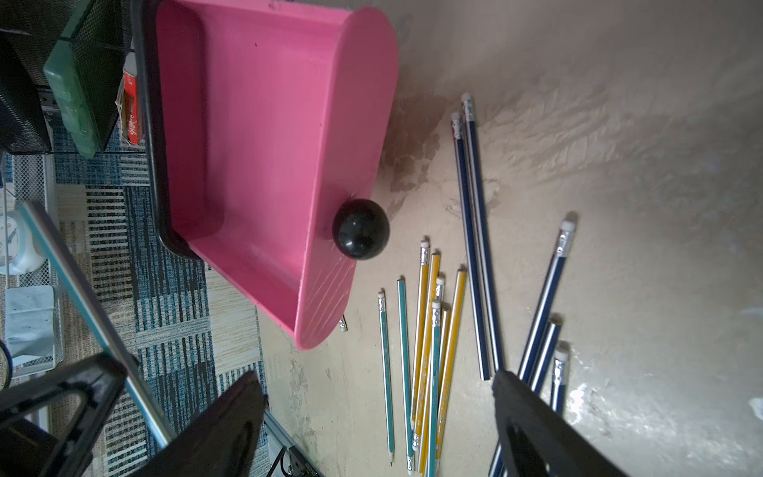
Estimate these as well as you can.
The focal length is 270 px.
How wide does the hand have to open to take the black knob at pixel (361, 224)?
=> 3.0cm.
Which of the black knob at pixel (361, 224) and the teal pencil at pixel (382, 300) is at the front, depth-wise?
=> The black knob.
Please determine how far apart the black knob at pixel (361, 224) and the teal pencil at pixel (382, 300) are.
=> 17.7cm.
